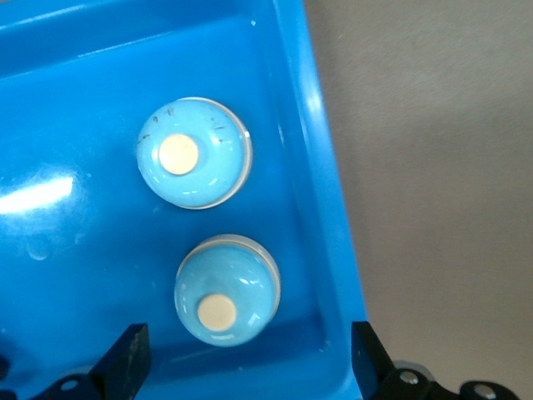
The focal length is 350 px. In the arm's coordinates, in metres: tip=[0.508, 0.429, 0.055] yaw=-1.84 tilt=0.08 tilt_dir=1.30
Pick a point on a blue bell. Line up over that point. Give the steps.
Blue bell: at (226, 291)
Where the gripper would land: (256, 308)
Offset right in the image ~ -0.017 m
Offset up in the image ~ 0.011 m
Image right, in the arm's axes = (cos(yaw), sin(yaw)) = (cos(-1.84), sin(-1.84)) = (-0.266, -0.964)
Image up, in the arm's axes = (-sin(yaw), cos(yaw)) = (0.964, -0.266)
Move = offset right * image right + offset up * image up = -0.017 * (-0.266, -0.964) + 0.011 * (0.964, -0.266) = (0.015, 0.013) m
Target = tip + move = (0.508, 0.429) + (0.015, 0.013) = (0.523, 0.442) m
Distance to move = sqrt(0.015**2 + 0.013**2) = 0.01985 m
Lined up already (within 0.02 m)? 0.01985 < 0.02, so yes
